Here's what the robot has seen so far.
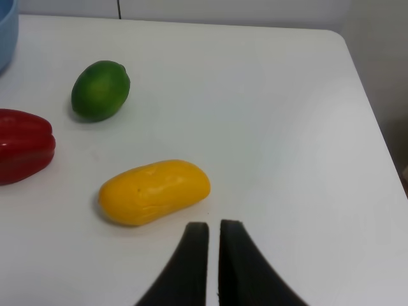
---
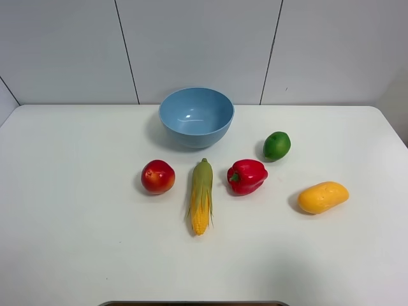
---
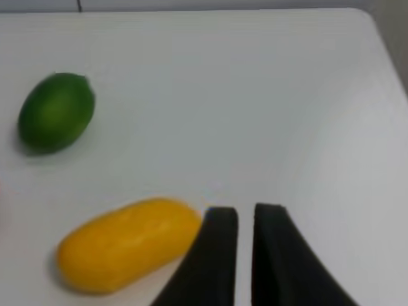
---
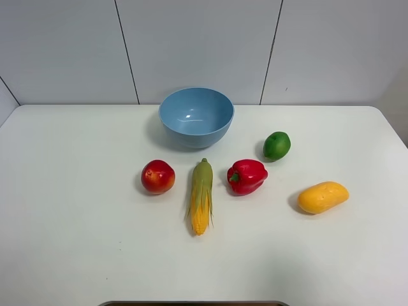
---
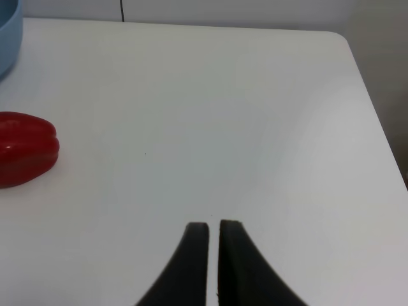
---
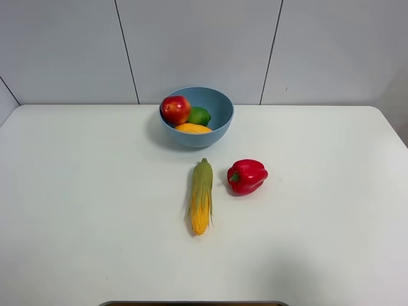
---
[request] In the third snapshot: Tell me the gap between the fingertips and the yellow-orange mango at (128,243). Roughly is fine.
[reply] 12in
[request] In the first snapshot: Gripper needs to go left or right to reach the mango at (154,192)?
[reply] Left
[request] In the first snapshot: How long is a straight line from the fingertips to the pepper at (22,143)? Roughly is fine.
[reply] 13in
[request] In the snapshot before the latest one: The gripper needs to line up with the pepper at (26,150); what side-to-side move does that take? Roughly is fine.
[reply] 7in left
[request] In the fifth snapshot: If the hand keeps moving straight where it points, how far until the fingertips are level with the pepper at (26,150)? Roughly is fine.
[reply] 10in
